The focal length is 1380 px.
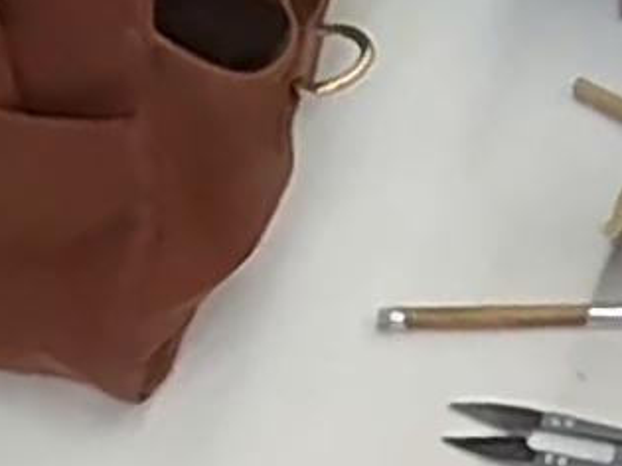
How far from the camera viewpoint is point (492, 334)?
524mm

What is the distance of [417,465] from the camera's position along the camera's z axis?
1.693 ft

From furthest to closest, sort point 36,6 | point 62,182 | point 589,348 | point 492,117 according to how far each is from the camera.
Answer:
point 492,117
point 589,348
point 62,182
point 36,6

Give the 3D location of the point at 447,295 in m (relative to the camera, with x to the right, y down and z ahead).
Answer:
(0.053, 0.024, 0.533)

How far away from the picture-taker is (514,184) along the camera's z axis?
558mm

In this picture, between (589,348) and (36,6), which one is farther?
(589,348)

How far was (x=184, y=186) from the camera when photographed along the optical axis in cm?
45.7

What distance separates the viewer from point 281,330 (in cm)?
54.1

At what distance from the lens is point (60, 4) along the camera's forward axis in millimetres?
413

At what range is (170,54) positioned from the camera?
41.4 centimetres

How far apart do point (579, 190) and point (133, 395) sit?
0.195m

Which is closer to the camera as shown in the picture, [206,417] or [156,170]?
[156,170]

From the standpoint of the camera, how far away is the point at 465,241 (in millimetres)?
543

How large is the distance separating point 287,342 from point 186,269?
2.94 inches

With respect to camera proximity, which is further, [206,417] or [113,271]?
[206,417]

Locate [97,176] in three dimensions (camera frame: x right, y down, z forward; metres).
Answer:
(-0.070, -0.018, 0.457)

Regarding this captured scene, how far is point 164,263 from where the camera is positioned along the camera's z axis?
480 mm

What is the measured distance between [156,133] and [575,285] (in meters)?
0.183

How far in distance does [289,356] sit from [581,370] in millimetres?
113

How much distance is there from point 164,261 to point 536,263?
0.496 ft

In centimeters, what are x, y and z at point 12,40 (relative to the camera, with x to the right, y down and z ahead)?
(-9.0, -5.8, 42.5)

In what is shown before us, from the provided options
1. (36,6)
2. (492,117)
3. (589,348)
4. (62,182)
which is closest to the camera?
(36,6)
